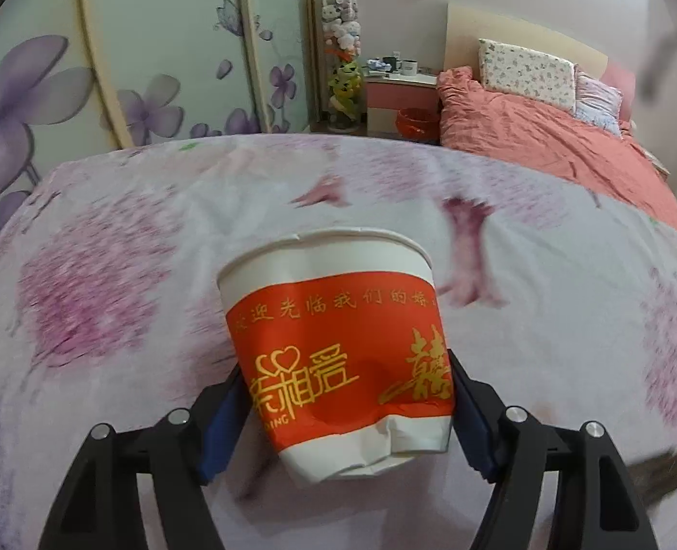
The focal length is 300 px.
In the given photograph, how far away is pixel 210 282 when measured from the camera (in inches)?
6.25

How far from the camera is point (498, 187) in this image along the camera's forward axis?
209 mm

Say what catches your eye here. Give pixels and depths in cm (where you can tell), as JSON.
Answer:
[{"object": "bedside stand", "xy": [399, 89], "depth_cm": 146.1}, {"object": "white paper cup", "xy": [336, 335], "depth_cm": 8.3}, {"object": "flowered wardrobe", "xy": [108, 65]}]

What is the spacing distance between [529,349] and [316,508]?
121 millimetres

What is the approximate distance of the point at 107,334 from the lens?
0.451 ft

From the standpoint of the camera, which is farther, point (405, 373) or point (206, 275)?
point (206, 275)

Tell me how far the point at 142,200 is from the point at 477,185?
292 millimetres

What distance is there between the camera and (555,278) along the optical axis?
5.87 inches

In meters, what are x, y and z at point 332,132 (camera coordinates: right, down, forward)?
(-0.048, -0.980, 1.887)

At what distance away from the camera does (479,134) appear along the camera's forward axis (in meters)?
0.882

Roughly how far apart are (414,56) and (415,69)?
0.506 feet

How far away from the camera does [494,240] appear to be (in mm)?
171

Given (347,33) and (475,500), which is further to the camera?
(347,33)

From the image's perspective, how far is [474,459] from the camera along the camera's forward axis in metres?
0.067

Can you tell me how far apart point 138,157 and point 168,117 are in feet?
2.181

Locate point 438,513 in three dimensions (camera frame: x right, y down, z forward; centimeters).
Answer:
(3.7, 9.1, 8.1)

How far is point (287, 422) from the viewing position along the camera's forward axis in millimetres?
73
